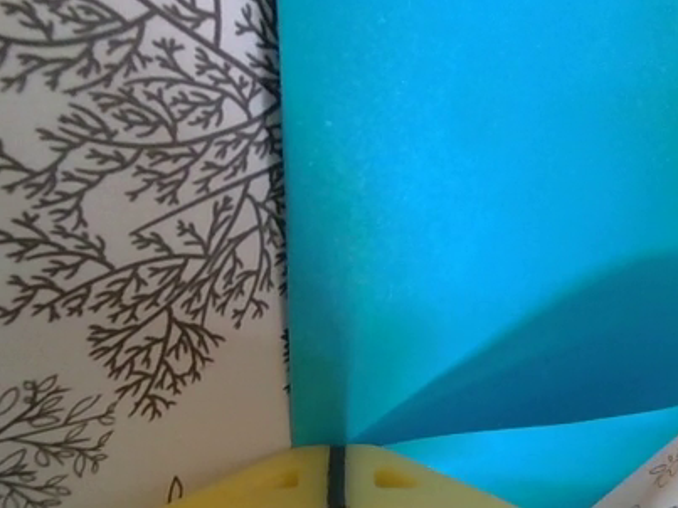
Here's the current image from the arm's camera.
<question>Verify: pixel (434, 227) has smaller depth from the camera than pixel (162, 125). Yes or no?</question>
<answer>No.</answer>
<question>Looking at this photo, what's the depth of pixel (619, 365)? Reply in plain English.</question>
<answer>I'd say 12.4 cm.</answer>
<question>Which of pixel (91, 175) and pixel (636, 441) is at the front, depth-wise? Reply in plain English.</question>
<answer>Pixel (91, 175) is nearer.</answer>
<question>What distance separates pixel (231, 229) from the camera? Reply in plain English.</question>
<answer>Close to 7.3 cm.</answer>
